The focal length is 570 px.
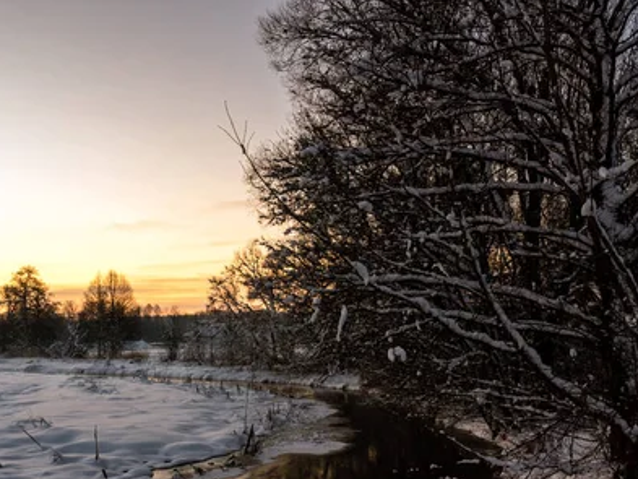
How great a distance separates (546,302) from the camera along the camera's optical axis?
4869 mm

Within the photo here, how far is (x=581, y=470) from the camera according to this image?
5373mm

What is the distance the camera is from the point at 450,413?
10067 millimetres

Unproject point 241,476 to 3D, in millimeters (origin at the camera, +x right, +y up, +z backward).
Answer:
(-1322, -4007, -9414)

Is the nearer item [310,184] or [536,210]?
[310,184]

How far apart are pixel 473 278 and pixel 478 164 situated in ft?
7.70

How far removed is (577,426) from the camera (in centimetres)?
496

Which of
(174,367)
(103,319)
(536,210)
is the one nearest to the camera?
(536,210)

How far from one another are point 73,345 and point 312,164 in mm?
43846

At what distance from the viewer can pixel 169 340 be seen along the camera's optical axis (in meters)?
41.4

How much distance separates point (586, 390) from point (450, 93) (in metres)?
2.89

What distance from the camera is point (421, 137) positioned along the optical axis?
5508mm

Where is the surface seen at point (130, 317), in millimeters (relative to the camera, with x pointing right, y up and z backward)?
(-19196, -7939, -56600)

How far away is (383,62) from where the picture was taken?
564cm

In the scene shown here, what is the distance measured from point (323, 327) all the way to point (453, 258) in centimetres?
285

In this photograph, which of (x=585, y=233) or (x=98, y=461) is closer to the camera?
(x=585, y=233)

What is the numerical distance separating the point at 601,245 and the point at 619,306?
3.00 feet

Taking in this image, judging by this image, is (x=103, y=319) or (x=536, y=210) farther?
(x=103, y=319)

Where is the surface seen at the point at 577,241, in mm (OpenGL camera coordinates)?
(2188, -19, -4997)

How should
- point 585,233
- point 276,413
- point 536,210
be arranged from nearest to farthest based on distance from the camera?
point 585,233 < point 536,210 < point 276,413

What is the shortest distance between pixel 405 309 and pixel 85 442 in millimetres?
8005

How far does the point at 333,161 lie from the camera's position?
18.2 ft

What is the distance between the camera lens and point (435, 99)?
5.71 meters
